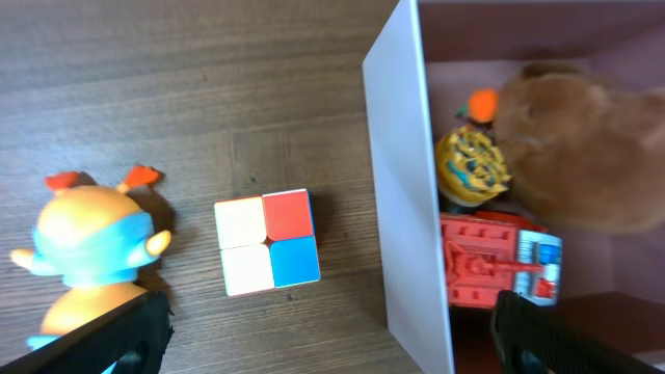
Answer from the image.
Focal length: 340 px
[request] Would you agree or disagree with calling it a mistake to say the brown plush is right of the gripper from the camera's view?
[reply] disagree
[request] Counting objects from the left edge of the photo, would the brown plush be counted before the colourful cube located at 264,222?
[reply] no
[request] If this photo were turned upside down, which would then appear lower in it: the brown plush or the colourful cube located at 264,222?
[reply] the brown plush
